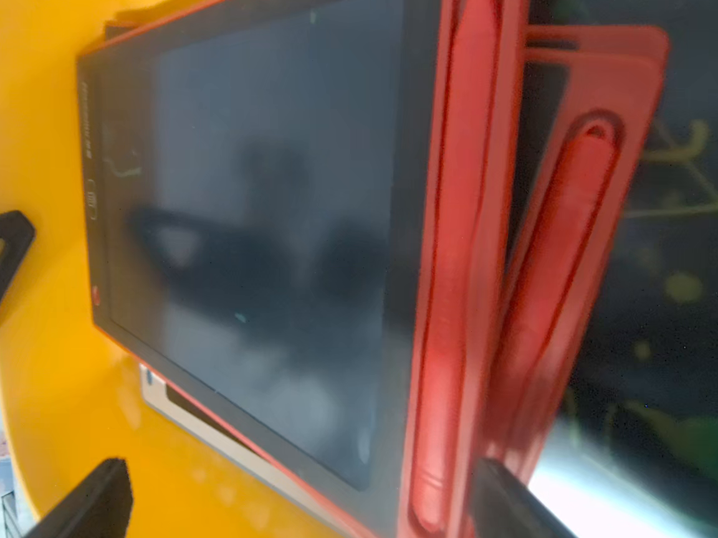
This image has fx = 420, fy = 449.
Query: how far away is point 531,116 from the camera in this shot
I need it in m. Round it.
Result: 0.09 m
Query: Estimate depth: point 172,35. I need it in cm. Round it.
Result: 14 cm
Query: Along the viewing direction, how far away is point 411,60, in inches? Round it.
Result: 4 in
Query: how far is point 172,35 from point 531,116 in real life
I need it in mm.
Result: 127 mm
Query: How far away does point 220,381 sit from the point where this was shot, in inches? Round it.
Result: 6 in
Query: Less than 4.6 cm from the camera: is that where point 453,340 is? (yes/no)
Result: No
